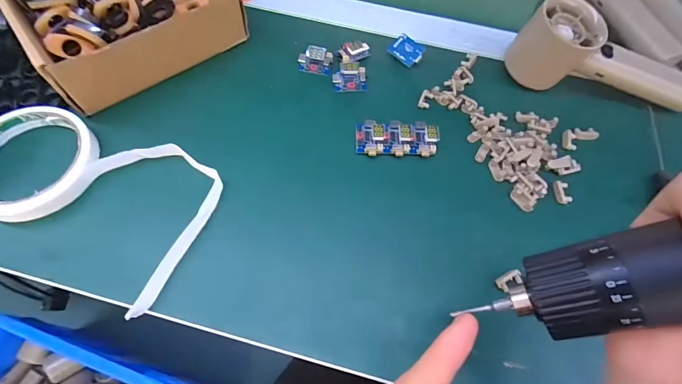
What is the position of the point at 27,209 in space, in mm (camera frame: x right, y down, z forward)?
(-222, 12, 255)

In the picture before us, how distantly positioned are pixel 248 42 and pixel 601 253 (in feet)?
1.086

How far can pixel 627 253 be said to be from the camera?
12.6 cm

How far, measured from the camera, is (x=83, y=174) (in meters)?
0.268

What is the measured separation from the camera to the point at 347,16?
1.216ft

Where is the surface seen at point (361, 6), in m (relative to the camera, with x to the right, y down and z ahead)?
(0.022, -0.197, 0.381)

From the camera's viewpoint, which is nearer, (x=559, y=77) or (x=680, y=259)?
(x=680, y=259)

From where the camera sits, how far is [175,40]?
32.5cm

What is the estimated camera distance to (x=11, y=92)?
0.300 metres

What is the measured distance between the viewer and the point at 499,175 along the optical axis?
28.8 centimetres

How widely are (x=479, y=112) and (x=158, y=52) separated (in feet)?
0.942

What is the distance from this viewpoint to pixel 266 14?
36.8cm

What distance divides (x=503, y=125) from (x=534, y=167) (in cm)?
4.5

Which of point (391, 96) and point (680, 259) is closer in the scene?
point (680, 259)

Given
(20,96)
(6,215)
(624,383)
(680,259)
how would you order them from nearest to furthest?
(680,259) → (624,383) → (6,215) → (20,96)

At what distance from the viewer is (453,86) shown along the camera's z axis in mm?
325

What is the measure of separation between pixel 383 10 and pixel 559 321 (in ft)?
1.114

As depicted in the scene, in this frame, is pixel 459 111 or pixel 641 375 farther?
pixel 459 111

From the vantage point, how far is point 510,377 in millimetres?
260

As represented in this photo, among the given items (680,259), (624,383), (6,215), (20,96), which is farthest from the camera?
(20,96)

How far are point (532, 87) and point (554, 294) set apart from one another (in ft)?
0.847

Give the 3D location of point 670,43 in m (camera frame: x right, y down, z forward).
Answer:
(0.309, -0.139, 0.337)

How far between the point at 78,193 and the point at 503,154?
334 mm
